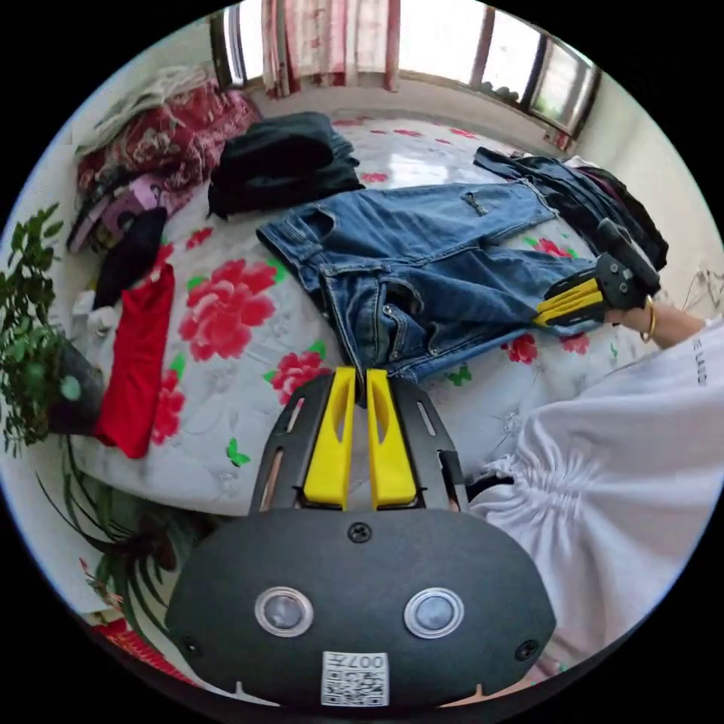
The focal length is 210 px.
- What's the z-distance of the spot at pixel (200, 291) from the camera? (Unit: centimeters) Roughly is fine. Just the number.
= 29
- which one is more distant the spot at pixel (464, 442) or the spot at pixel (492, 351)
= spot at pixel (492, 351)
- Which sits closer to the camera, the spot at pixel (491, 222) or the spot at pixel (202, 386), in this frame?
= spot at pixel (202, 386)
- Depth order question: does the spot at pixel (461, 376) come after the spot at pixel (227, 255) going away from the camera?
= Nope.
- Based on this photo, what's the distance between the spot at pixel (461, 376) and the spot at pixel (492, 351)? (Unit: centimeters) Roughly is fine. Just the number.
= 6
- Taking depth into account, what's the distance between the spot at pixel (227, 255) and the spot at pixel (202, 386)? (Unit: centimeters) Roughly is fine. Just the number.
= 24
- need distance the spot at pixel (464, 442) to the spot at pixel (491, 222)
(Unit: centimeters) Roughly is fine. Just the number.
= 43
